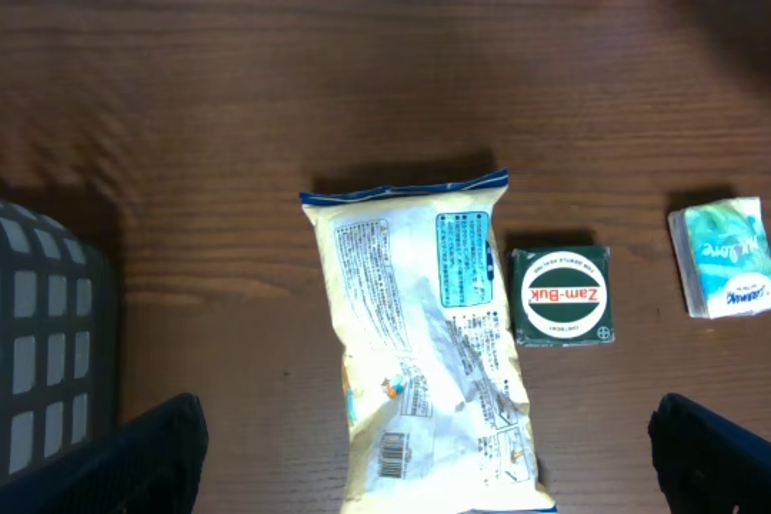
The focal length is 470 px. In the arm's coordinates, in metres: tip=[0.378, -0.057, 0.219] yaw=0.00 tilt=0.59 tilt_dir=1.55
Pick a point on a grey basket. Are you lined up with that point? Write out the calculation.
Grey basket: pixel (42, 304)
Spot straight below the gripper: (418, 355)
Gap right in the image ~ -0.193 m
Gap up in the image ~ 0.027 m
Image right, in the arm's axes = (cos(yaw), sin(yaw)) = (cos(0.00), sin(0.00)) = (1.000, 0.000)
Image up, in the arm's axes = (-sin(yaw), cos(yaw)) = (0.000, 1.000)
Move = gap right * image right + gap up * image up = -0.193 * (1.000, 0.000) + 0.027 * (0.000, 1.000) = (-0.193, 0.027) m
Goal = tip + move = (0.378, -0.057) + (-0.193, 0.027) = (0.185, -0.030) m
Length of the move = sqrt((-0.193)**2 + 0.027**2) = 0.195 m
Lined up (within 0.02 m)? 0.195 >= 0.02, so no
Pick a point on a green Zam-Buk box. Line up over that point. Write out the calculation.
Green Zam-Buk box: pixel (561, 297)
Spot straight below the gripper: (418, 355)
Gap right in the image ~ 0.092 m
Gap up in the image ~ 0.035 m
Image right, in the arm's axes = (cos(yaw), sin(yaw)) = (cos(0.00), sin(0.00)) = (1.000, 0.000)
Image up, in the arm's axes = (-sin(yaw), cos(yaw)) = (0.000, 1.000)
Move = gap right * image right + gap up * image up = 0.092 * (1.000, 0.000) + 0.035 * (0.000, 1.000) = (0.092, 0.035) m
Goal = tip + move = (0.378, -0.057) + (0.092, 0.035) = (0.470, -0.022) m
Length of the move = sqrt(0.092**2 + 0.035**2) = 0.098 m
Lined up before the move (within 0.02 m)? 0.098 >= 0.02, so no
